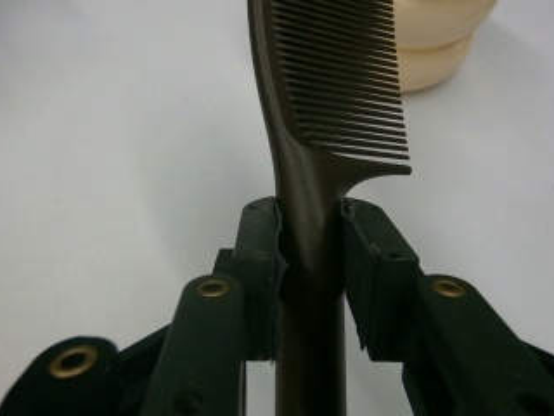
> What depth does the camera see the point at (75, 208) at in inches?
8 inches
> Who's closer to the camera, the point at (521, 288) or the point at (525, 143)?
The point at (521, 288)
> How far away does the point at (383, 193) sit from the point where this was shot in inches?
8 inches
> Give me the depth of the point at (87, 189). In inches, please.
8 inches
> Compute the norm of the vector from the point at (521, 288) to the point at (75, 208). In inches, please.
9 inches
